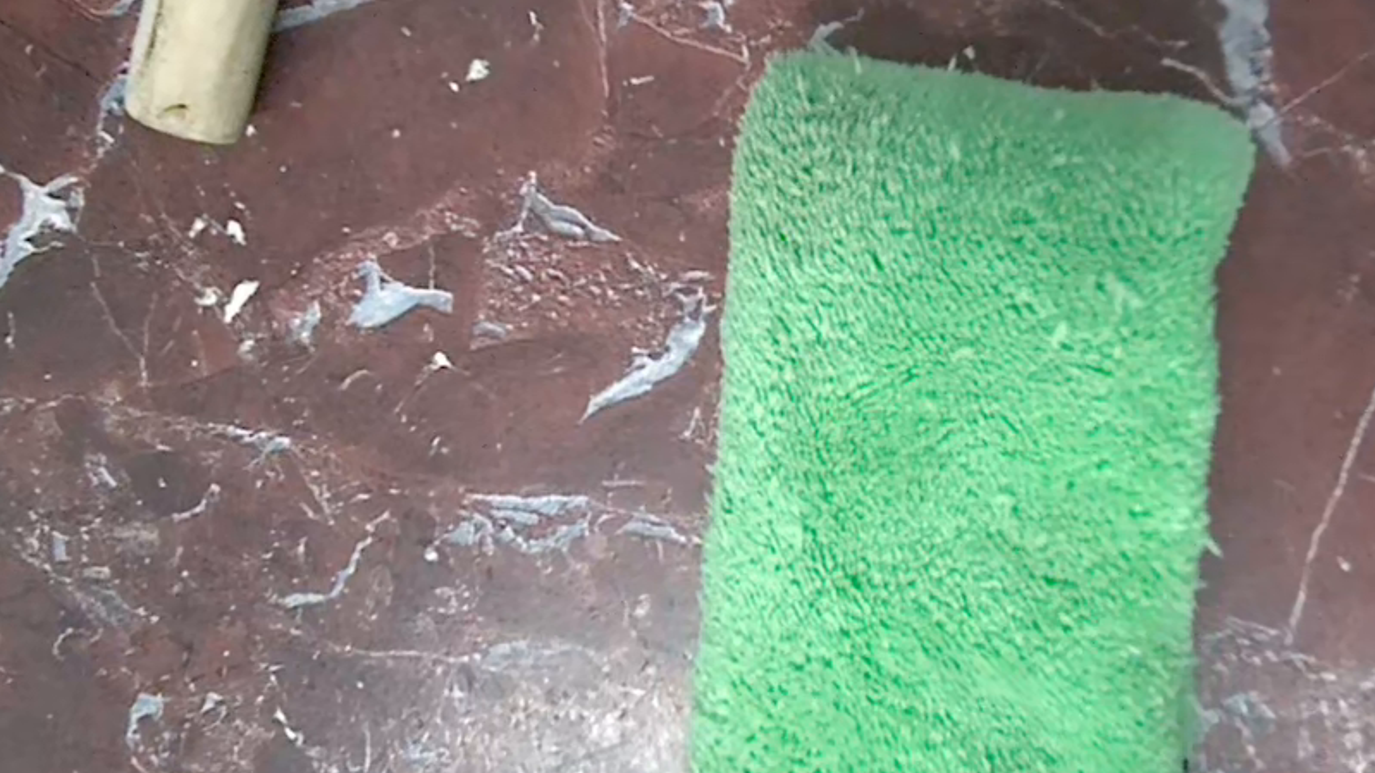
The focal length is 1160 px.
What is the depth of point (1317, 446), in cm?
21.6
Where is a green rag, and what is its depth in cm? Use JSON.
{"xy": [974, 234], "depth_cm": 16.8}
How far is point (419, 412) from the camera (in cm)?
25.9
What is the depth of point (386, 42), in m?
0.249
